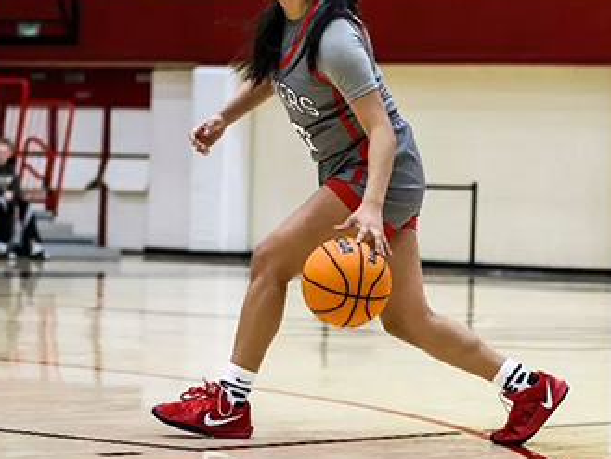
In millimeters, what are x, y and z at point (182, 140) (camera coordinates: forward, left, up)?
(23585, 1641, 1194)

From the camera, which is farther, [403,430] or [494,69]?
[494,69]

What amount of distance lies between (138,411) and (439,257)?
16.8m

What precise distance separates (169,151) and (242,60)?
1796 centimetres

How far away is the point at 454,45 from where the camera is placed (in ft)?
72.3

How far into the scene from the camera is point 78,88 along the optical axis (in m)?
24.2

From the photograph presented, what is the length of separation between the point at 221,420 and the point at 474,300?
31.3 ft

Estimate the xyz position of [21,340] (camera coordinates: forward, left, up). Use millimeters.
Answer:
(8796, 1420, -558)

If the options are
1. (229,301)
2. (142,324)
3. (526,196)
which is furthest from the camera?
(526,196)

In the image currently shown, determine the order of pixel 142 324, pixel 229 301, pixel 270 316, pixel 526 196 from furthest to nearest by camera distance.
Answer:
pixel 526 196 → pixel 229 301 → pixel 142 324 → pixel 270 316

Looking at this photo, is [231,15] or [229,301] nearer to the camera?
[229,301]

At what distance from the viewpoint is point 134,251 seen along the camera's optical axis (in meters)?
24.0

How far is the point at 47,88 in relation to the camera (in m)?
24.3

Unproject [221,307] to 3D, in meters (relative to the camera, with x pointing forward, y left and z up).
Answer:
(12.59, 0.60, -0.56)

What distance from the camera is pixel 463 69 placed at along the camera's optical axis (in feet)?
73.4

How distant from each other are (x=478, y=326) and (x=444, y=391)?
429 centimetres

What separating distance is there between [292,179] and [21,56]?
4107 mm

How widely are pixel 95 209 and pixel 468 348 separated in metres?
18.7

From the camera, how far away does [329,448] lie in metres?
5.38

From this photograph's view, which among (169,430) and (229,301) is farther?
(229,301)

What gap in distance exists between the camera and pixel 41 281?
49.1 feet

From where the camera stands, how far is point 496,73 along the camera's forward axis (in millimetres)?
22259

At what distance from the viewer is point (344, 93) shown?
5.28m
